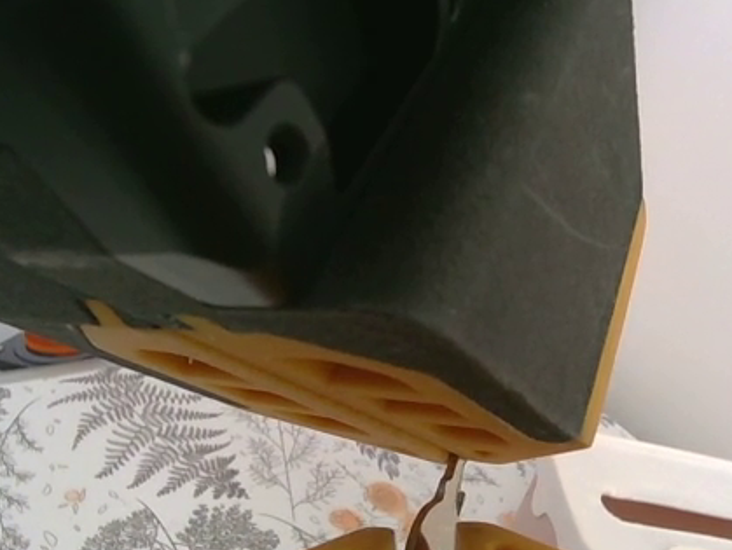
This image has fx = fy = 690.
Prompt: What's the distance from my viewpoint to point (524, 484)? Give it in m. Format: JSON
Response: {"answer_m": 0.519}

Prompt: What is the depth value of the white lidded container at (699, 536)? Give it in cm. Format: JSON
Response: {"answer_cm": 37.8}

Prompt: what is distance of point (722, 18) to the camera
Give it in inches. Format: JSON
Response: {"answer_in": 22.8}

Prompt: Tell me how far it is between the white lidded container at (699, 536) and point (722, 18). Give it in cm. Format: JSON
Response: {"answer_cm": 44.1}

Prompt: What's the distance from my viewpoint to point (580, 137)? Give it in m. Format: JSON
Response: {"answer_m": 0.061}

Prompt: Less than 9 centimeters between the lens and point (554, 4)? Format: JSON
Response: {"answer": true}

